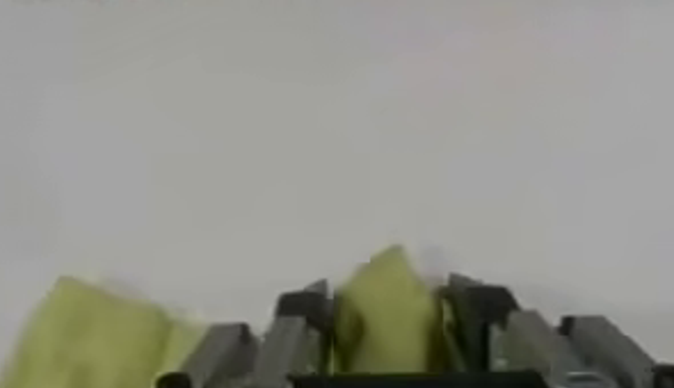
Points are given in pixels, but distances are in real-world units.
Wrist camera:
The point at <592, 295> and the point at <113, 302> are 14.9 cm apart.
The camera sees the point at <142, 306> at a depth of 24.2 cm.
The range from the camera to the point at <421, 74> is 33.9 cm.
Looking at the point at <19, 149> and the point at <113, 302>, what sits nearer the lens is the point at <113, 302>.
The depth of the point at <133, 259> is 26.1 cm.
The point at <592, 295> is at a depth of 23.2 cm.
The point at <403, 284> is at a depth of 24.2 cm.
